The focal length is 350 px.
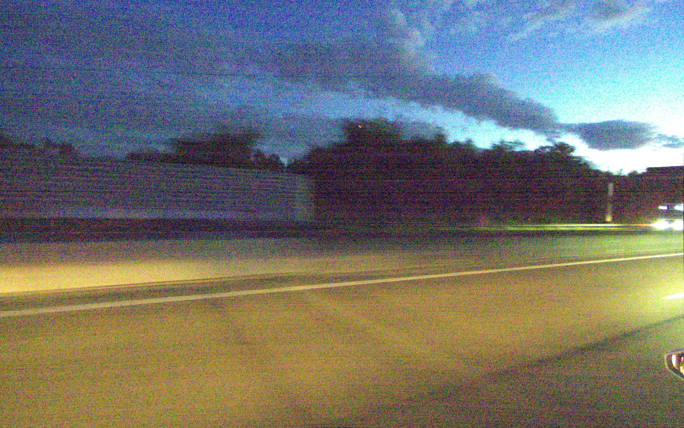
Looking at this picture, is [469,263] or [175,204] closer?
[469,263]

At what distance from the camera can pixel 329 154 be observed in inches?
1560

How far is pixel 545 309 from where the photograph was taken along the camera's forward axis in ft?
19.3

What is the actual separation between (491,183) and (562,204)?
56.9ft

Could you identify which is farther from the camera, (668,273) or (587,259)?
(587,259)

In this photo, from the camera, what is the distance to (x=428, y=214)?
41.4 m

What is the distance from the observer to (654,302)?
643cm

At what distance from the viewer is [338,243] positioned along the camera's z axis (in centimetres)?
896

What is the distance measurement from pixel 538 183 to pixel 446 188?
1861 centimetres

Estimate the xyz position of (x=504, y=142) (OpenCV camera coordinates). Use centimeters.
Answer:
(2689, -1195, 5904)

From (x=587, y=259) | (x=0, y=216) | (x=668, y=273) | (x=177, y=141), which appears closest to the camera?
(x=668, y=273)

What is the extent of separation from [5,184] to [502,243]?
2620 cm

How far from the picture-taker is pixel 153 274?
676 cm

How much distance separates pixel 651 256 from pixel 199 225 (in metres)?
25.5

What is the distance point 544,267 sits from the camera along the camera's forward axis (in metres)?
10.8

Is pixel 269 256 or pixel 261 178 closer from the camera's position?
pixel 269 256

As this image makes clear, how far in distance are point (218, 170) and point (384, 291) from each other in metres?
21.8

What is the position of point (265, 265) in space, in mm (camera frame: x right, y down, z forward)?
(-1786, 1060, 7895)

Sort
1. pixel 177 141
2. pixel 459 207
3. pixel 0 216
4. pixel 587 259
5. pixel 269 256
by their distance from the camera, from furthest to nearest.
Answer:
pixel 459 207 → pixel 177 141 → pixel 0 216 → pixel 587 259 → pixel 269 256

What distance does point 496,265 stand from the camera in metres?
10.9

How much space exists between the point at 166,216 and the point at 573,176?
2432 inches

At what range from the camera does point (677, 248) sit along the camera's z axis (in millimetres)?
18900

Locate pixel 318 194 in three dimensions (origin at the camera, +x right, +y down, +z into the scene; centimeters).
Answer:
(-278, -226, 3704)
